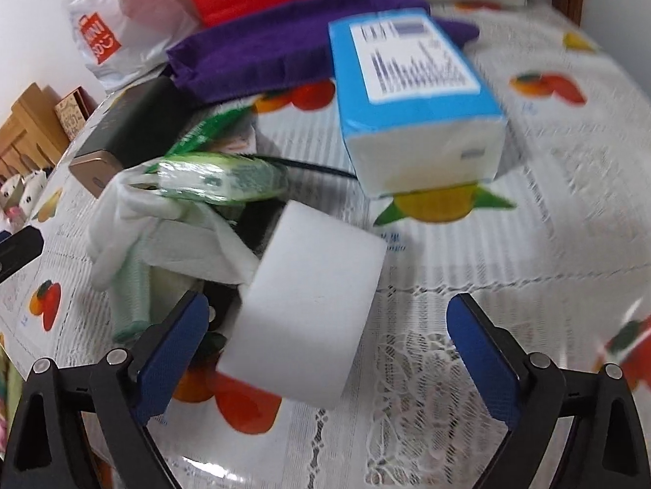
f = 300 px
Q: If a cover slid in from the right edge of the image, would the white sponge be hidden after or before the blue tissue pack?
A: after
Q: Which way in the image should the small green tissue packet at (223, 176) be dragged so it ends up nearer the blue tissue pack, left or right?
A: right
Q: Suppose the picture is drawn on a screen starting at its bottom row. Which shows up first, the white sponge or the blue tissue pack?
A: the white sponge
